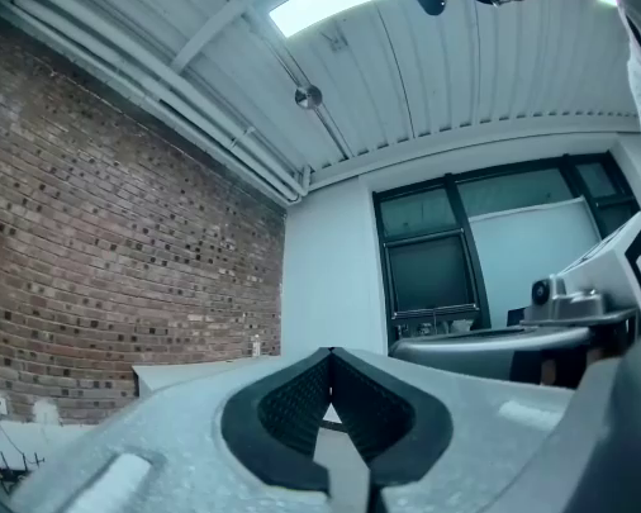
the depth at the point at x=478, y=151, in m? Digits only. 1.48
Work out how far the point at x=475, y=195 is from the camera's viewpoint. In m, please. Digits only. 1.72
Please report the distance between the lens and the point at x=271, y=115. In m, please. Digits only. 1.59
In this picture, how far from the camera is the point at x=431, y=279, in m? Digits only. 1.76
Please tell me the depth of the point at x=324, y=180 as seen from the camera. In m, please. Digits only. 2.27
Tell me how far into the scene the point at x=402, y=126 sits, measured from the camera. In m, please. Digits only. 1.65
